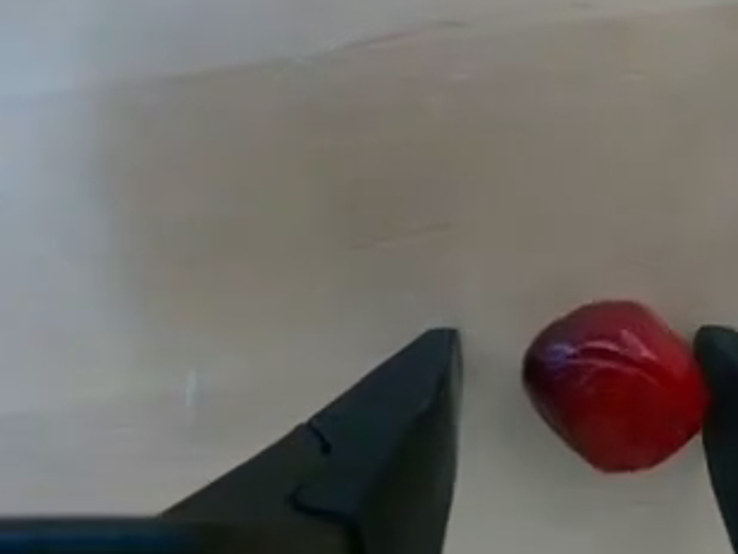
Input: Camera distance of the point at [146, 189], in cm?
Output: 11.8 cm.
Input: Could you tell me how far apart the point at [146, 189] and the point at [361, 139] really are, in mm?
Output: I'd say 32 mm.
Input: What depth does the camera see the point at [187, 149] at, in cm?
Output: About 11.6 cm.
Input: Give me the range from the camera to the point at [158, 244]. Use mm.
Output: It's 121 mm away.
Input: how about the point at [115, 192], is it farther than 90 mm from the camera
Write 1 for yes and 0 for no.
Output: 1
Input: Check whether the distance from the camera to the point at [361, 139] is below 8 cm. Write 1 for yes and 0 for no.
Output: 0
